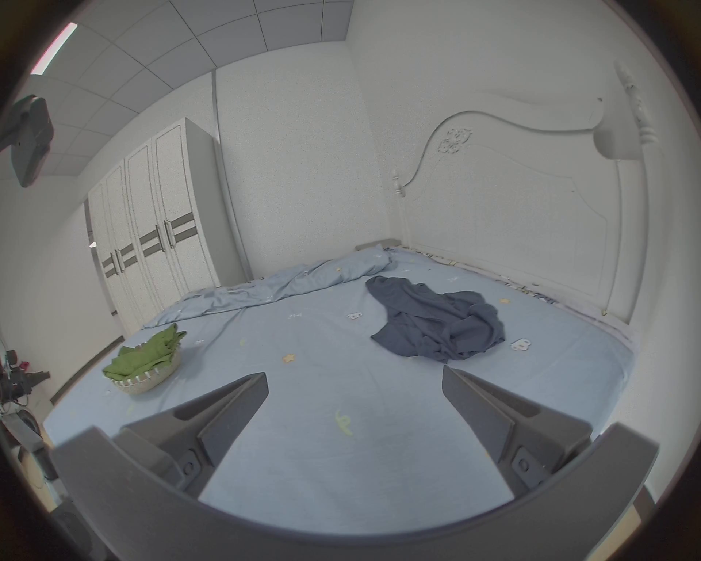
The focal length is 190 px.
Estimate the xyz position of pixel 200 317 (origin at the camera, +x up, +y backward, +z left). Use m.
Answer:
(-0.193, -0.850, 0.803)

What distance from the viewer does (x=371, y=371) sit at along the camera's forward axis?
353 millimetres

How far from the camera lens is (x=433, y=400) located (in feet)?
0.85

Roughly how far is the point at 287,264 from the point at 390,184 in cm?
126.2

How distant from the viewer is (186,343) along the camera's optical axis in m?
0.58

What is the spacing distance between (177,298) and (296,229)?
1.32m

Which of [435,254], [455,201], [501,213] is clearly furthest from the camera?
[435,254]

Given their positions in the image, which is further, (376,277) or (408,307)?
(376,277)

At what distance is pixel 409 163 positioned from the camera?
103.9 centimetres

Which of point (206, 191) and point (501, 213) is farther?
point (206, 191)

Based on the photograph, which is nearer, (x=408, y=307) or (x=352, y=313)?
(x=408, y=307)

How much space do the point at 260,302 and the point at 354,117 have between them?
6.456ft

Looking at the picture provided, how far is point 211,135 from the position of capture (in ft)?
4.53

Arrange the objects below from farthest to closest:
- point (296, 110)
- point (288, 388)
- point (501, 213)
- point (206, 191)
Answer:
point (296, 110)
point (206, 191)
point (501, 213)
point (288, 388)

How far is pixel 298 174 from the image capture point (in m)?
1.67

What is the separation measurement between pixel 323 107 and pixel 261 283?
1.84 meters

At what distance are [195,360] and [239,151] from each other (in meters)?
1.97

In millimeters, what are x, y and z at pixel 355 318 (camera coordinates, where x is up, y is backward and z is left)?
(-112, -571, -19)

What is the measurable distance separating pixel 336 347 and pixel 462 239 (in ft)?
2.39

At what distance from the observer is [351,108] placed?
1.52 meters

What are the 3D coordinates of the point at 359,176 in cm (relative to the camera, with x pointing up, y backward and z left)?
(105.2, -176.0, -10.2)

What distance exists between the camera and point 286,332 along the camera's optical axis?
22.37 inches

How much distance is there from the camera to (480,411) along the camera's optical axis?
5.7 centimetres
